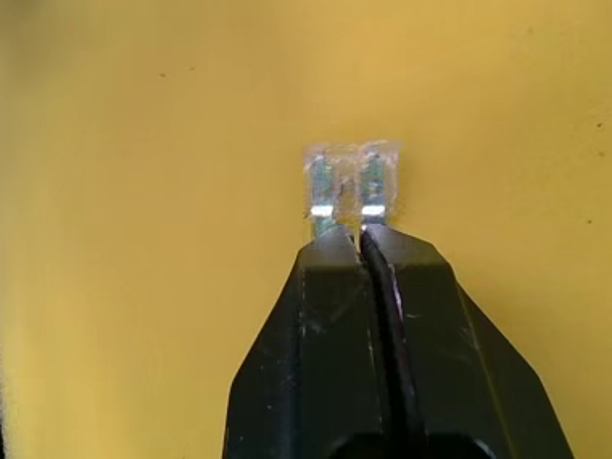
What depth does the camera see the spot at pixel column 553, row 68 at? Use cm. I'd estimate 10.3 cm.
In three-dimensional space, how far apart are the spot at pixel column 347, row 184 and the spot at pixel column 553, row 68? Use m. Roughly 0.041 m in a straight line.
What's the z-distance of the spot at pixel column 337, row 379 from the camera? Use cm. It's about 6.3 cm away.
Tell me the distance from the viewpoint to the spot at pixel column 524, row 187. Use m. Looks like 0.104 m.
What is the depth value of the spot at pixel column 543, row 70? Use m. 0.104 m.
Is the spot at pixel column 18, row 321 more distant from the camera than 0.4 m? No.
